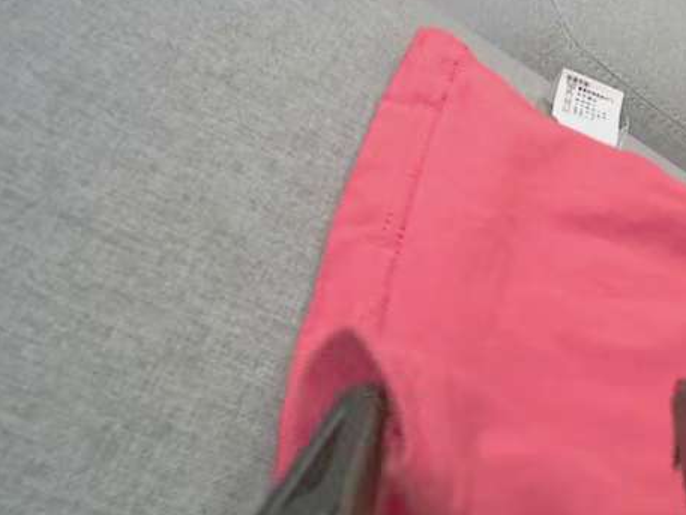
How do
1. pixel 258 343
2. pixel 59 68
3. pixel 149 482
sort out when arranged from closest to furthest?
1. pixel 149 482
2. pixel 258 343
3. pixel 59 68

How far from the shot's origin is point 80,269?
14.4cm

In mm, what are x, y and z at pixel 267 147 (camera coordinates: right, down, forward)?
(-16, -25, 186)

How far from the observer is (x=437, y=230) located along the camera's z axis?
182 millimetres

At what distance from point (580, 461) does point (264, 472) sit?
0.062 metres

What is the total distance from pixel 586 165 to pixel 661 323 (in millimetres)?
64

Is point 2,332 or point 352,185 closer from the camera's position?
point 2,332

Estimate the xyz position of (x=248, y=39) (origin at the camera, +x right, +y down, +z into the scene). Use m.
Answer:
(-0.024, -0.058, 0.216)

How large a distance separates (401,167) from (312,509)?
12.8 cm

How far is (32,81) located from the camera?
0.171 metres

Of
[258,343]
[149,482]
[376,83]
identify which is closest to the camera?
[149,482]

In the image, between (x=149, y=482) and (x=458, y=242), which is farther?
(x=458, y=242)

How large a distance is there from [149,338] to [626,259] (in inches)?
5.59

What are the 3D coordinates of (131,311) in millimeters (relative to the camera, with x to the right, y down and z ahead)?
(-36, 10, 142)

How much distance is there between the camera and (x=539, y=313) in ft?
0.605

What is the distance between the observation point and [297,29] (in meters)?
0.233

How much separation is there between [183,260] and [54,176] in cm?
2.8

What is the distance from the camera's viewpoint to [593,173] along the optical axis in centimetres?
23.5

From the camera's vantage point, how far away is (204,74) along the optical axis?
197mm

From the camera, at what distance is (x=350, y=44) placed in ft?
0.790

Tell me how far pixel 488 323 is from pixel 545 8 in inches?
15.33

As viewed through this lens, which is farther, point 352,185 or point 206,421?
point 352,185

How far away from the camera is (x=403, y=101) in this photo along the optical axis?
219 millimetres
